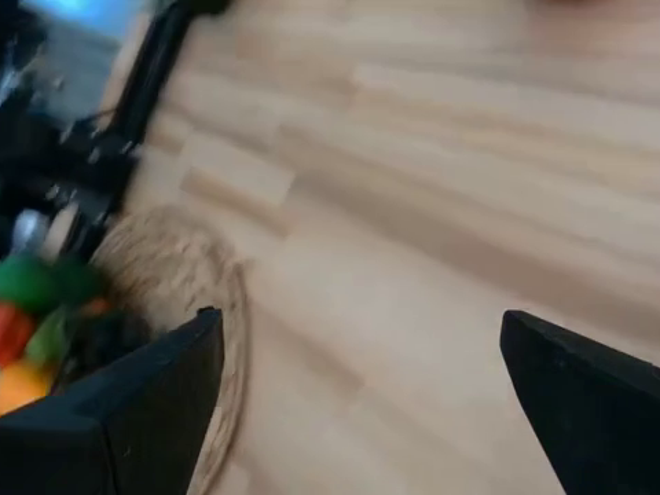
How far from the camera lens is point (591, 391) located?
76 millimetres

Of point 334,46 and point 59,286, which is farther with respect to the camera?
point 59,286

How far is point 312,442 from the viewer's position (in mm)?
374

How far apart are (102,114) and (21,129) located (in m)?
0.178

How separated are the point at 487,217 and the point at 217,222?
29.8 cm

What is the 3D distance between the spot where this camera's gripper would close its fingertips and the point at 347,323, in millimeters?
272

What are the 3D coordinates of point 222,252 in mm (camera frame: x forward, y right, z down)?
(474, -115, 5)

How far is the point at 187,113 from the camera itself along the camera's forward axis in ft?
1.914

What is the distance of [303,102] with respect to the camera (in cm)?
46.1

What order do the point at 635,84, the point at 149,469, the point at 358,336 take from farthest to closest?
the point at 358,336, the point at 635,84, the point at 149,469

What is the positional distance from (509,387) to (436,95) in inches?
9.19

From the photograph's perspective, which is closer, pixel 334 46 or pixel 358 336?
pixel 358 336

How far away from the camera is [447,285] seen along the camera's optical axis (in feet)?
1.094

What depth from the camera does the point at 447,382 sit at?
0.318 m

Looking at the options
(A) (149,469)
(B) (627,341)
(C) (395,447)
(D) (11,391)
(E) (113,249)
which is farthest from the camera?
(E) (113,249)

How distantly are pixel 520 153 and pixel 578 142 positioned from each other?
37 mm

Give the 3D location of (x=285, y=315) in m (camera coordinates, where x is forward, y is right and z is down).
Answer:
(0.419, -0.042, 0.064)

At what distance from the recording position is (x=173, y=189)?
56.6cm

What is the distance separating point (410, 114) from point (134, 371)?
0.353 m

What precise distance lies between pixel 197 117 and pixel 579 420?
56.9 cm

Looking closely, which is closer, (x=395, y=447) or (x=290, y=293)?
(x=395, y=447)

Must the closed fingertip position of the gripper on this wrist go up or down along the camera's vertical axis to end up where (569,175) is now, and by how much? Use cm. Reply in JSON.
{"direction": "up", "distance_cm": 6.8}

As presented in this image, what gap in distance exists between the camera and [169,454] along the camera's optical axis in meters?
0.076

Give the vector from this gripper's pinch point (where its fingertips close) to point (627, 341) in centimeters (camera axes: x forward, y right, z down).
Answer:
(15.3, 16.6, 3.6)

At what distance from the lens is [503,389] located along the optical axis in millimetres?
296

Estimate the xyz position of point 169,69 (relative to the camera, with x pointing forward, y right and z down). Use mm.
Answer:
(631, -228, -253)

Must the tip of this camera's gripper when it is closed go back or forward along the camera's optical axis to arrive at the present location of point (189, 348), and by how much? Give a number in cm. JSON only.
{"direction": "back", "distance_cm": 2.7}
